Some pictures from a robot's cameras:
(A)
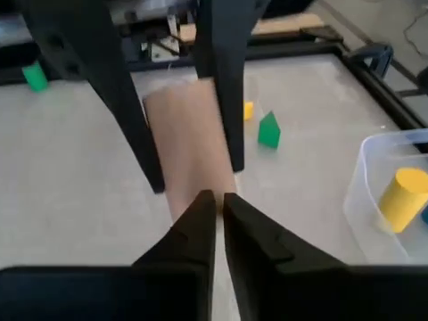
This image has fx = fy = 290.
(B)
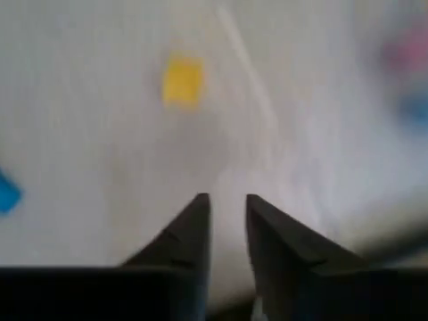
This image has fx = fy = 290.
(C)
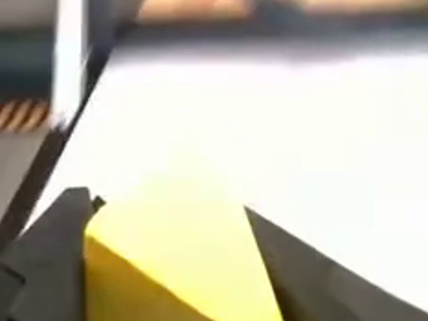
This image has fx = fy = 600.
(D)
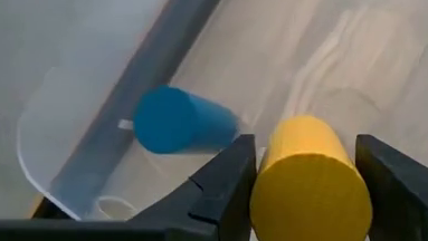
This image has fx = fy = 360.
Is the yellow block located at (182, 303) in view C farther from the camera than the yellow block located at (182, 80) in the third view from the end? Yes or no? No
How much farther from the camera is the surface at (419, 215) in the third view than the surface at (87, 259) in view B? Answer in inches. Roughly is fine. 6 in
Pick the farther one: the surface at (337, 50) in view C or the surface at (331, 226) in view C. The surface at (337, 50) in view C
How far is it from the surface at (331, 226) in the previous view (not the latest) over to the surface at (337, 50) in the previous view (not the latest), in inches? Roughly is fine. 9 in
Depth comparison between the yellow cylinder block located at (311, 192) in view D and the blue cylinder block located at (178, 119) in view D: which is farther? The blue cylinder block
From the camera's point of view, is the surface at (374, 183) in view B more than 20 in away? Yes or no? No
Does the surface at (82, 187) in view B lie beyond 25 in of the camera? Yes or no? No
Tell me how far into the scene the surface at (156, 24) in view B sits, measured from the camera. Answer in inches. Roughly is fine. 10 in
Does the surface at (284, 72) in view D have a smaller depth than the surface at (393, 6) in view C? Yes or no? Yes
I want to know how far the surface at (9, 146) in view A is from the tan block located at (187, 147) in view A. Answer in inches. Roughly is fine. 16 in
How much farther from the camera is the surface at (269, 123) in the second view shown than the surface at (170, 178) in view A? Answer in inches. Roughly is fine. 6 in
